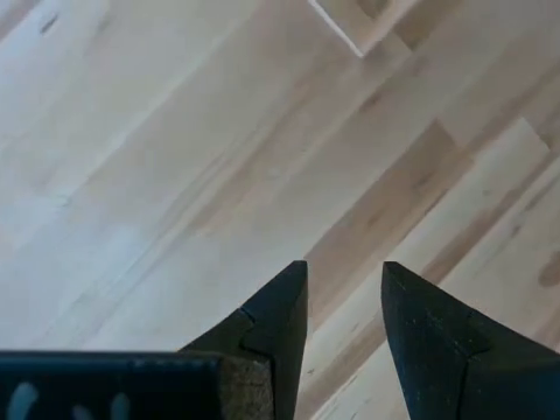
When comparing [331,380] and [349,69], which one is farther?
[331,380]

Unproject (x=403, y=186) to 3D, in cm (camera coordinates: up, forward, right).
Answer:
(1.7, 25.9, 8.7)

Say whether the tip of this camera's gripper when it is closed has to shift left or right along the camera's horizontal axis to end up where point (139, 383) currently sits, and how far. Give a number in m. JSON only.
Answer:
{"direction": "left", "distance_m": 0.034}

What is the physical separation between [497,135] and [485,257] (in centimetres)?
8.9

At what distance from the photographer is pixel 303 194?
10.08 inches

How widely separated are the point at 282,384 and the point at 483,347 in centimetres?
3.4

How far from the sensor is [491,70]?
0.25 meters

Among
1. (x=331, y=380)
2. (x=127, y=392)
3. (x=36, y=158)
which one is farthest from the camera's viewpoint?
(x=331, y=380)

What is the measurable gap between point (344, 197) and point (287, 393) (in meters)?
0.20

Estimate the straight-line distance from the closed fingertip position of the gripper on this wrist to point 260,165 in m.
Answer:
0.16

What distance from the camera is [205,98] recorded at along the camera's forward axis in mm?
247

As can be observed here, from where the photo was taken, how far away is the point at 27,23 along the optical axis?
9.34 inches

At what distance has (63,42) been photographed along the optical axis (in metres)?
0.24

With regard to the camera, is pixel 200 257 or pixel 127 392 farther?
pixel 200 257

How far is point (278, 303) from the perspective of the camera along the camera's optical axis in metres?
0.08

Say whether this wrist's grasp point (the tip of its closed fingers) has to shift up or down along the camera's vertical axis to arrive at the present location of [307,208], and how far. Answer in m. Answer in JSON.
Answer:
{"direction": "up", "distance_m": 0.021}

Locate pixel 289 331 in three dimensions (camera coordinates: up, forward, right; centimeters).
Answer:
(-2.2, 6.9, 0.2)

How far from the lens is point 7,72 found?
0.24m

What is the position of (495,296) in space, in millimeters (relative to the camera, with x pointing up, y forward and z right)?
(-66, 270, 163)

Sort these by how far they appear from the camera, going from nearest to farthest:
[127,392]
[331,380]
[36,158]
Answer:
[127,392] → [36,158] → [331,380]

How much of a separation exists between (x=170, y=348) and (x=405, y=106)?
0.753 ft

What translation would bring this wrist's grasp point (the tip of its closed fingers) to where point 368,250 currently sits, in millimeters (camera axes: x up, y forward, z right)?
(-8, 154, 42)

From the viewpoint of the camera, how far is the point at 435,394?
2.73 inches

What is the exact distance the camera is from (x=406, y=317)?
8.3 cm

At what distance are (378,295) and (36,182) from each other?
9.24 inches

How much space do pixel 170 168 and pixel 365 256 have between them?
0.14 meters

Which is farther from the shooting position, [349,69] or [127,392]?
[349,69]
